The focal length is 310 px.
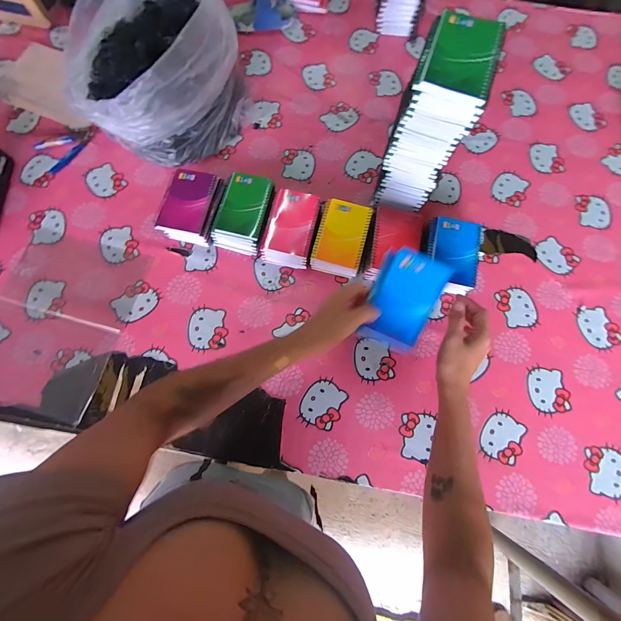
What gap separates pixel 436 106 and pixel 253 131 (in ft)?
1.48

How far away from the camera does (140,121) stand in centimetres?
57.8

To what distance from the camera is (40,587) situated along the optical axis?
160 mm

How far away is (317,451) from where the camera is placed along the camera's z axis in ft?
1.74

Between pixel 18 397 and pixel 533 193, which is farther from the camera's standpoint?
pixel 533 193

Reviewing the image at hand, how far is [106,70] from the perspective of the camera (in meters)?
0.58

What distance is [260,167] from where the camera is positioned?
68.5 centimetres

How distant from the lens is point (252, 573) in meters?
0.24

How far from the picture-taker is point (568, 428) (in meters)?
0.55

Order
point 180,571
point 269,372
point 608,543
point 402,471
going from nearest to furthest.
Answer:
point 180,571, point 269,372, point 402,471, point 608,543

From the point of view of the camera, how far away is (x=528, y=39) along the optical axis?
0.79 metres

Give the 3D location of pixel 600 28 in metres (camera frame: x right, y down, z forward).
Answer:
(0.767, -0.746, 0.811)

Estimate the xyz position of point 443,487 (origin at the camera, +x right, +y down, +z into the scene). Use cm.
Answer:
(17.3, 23.0, 39.9)

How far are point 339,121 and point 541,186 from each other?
47.6 cm

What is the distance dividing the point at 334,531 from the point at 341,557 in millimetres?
1276

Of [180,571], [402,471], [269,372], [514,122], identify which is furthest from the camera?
[514,122]

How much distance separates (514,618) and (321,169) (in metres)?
1.60

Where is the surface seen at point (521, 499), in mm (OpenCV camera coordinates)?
(358, 321, 520)

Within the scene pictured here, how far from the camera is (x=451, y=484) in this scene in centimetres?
39.4

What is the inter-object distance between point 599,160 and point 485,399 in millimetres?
632

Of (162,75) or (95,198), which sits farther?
(95,198)

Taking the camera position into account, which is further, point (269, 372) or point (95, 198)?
point (95, 198)

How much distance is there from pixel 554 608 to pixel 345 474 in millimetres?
1540
